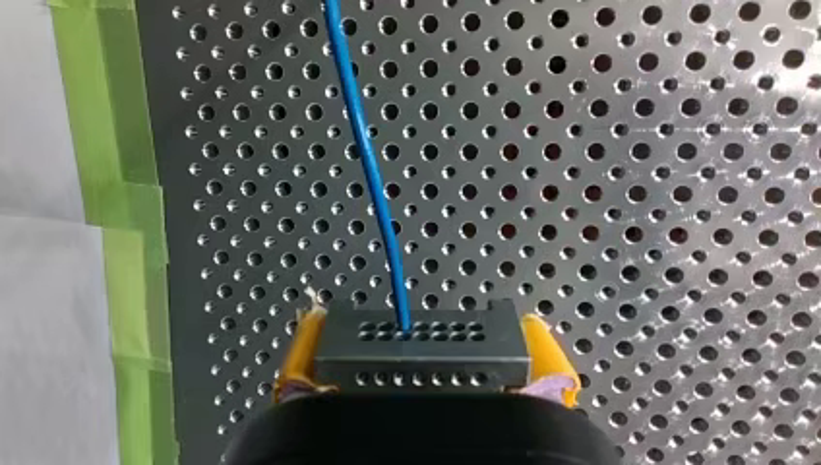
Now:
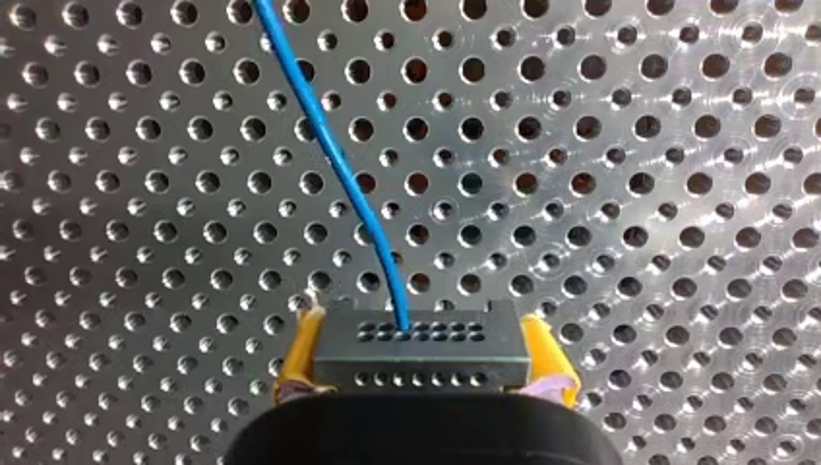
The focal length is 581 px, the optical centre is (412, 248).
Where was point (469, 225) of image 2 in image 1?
[624, 303]
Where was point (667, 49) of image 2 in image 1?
[784, 184]
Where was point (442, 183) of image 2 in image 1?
[606, 272]
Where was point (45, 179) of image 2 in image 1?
[312, 260]
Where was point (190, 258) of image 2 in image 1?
hidden
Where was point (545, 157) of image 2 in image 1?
[688, 257]
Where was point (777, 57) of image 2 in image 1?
out of view
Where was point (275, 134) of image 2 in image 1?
[484, 234]
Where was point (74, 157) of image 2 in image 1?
[335, 246]
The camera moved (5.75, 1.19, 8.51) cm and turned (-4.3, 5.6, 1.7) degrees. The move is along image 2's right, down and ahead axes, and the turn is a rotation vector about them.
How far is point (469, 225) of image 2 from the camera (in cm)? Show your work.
Match in image 1: (624, 303)
Lens distortion: small
Without the rotation = (624, 303) rotated by (4.3, -5.6, -1.7) degrees = (562, 253)
Shift in x = 562 - 469 = 93 px
Pixels from centre = 562 - 412 = 150 px
Depth = (focal length * move right - pixels from centre * move ahead) / shift = (581 * 5.75 - 150 * 8.51) / 93 = (3340.75 - 1276.5) / 93 = 2064.25 / 93 = 22.2 cm
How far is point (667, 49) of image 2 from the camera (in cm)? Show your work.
Match in image 1: (784, 184)
Lens distortion: small
Without the rotation = (784, 184) rotated by (4.3, -5.6, -1.7) degrees = (710, 134)
Shift in y = 134 - 49 = 85 px
Pixels from centre = 134 - 248 = -114 px
Depth = (focal length * move down - pixels from centre * move ahead) / shift = (581 * 1.19 - (-114) * 8.51) / 85 = (691.39 - (-970.14)) / 85 = 1661.53 / 85 = 19.5 cm
